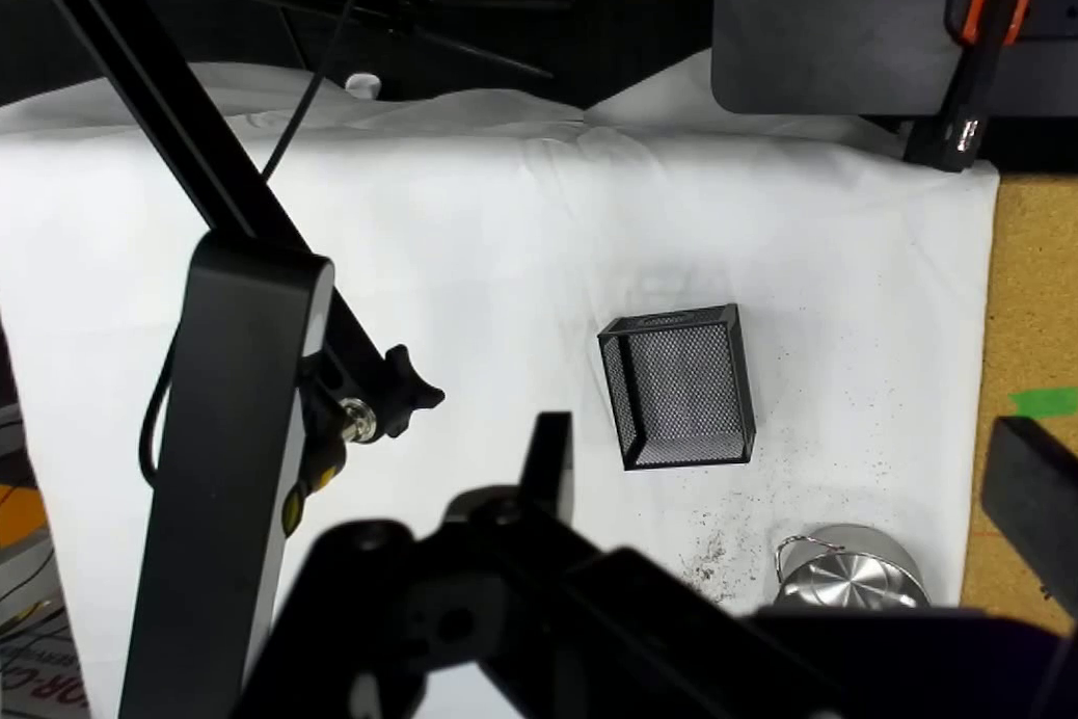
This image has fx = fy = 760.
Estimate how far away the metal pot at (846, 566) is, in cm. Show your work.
Real size ~ 11.4 cm
Opposite edges: (776, 567), (917, 567)
Apparent size = 917 - 776 = 141 px
Distance from the camera = focal length * real size / apparent size = 760 * 11.4 / 141 = 61.4 cm
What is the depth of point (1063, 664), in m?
0.076
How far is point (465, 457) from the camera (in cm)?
71.2
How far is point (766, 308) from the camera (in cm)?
60.7
